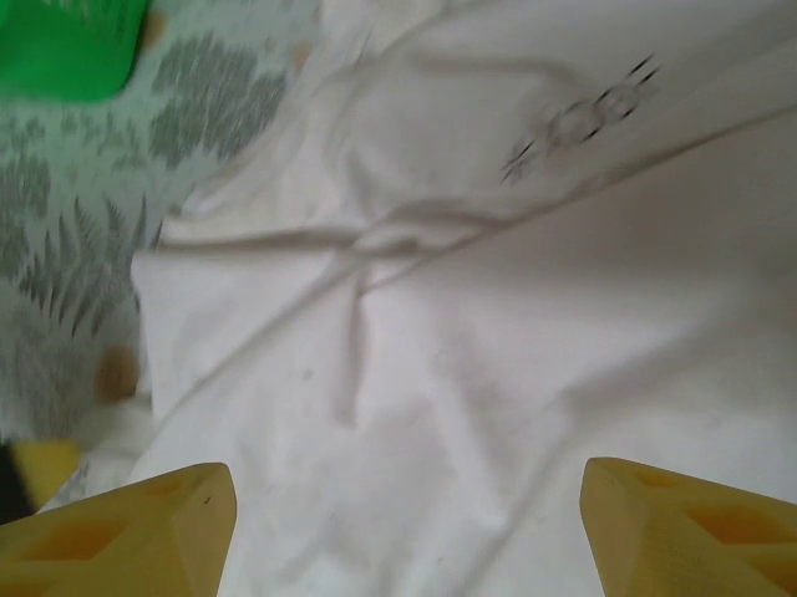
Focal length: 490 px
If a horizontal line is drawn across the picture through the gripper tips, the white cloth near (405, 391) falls above it.
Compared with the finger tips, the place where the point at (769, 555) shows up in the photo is lower.
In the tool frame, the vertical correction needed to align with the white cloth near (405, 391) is 61mm down.
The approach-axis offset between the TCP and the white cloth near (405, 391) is 114mm.
